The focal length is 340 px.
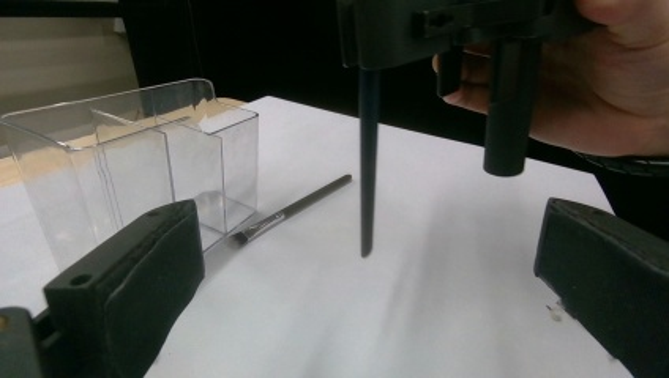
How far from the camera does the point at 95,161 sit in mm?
149

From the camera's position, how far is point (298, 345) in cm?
18.7

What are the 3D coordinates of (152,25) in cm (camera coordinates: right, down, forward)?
(-59.3, -53.2, 110.3)

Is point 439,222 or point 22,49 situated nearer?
point 439,222

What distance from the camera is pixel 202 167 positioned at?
210 millimetres

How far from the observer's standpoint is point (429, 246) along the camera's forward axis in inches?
10.92

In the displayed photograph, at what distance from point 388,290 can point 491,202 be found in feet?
0.600

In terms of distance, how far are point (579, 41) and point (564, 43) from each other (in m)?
0.011

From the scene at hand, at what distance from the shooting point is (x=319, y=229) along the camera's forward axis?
0.919 feet

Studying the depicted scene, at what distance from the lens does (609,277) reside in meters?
0.068

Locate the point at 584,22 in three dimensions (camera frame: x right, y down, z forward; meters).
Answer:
(0.104, -0.069, 0.141)

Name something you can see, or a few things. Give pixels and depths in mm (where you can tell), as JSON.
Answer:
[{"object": "brush handle", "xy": [366, 158]}, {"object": "box", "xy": [134, 166], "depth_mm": 167}]

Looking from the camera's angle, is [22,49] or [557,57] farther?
[22,49]

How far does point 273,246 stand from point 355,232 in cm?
6.9

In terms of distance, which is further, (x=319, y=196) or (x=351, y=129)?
(x=351, y=129)

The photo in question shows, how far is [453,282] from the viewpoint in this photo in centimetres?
24.4

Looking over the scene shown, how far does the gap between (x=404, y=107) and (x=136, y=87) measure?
1.294 m

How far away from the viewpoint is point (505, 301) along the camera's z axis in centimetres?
23.4
